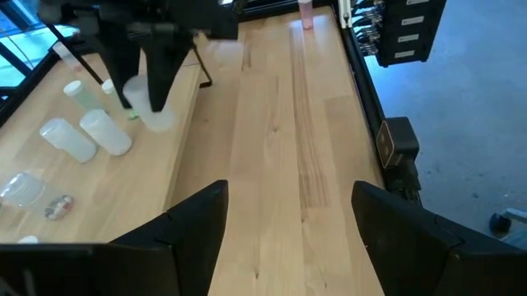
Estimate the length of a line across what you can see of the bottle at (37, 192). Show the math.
True size: about 3.7 cm
Endpoints: (30, 211), (42, 181)
Size in pixels = sqrt((42 - 30)^2 + (211 - 181)^2) = 32 px
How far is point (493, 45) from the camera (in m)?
1.561
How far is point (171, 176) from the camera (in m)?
0.325
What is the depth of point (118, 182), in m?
0.333
